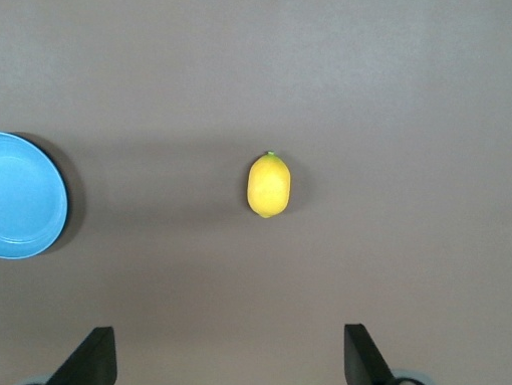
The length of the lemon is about 94 mm.
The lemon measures 59 mm across.
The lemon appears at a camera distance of 524 mm.
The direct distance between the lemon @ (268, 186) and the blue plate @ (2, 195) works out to 418 mm.
